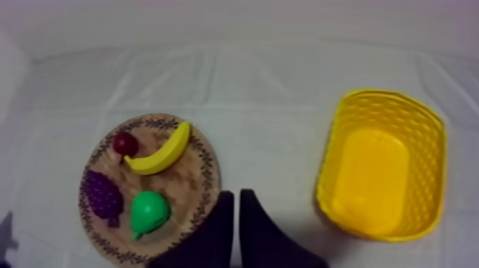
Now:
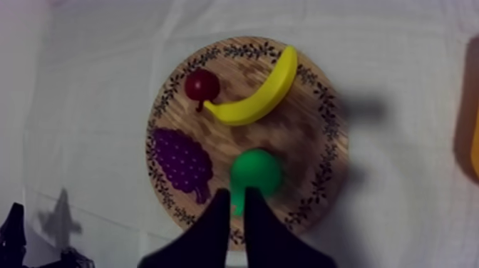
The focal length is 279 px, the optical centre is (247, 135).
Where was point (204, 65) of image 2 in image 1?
[130, 131]
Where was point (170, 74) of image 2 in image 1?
[107, 134]
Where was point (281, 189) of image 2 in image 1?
[168, 224]
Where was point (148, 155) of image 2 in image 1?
[81, 191]
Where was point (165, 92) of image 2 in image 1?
[101, 146]
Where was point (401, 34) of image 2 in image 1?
[275, 116]
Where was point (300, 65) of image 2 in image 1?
[193, 136]
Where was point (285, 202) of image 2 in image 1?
[171, 234]
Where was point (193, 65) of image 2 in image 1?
[123, 130]
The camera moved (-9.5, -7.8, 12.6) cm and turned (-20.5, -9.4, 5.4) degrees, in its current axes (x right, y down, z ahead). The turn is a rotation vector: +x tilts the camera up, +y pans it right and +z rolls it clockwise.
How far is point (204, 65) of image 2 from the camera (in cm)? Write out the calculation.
Match in image 1: (130, 131)
Lens distortion: too large to triangulate
Depth ≈ 40.6 cm
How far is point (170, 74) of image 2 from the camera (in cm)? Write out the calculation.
Match in image 1: (107, 134)
Lens distortion: too large to triangulate
Depth ≈ 42.5 cm
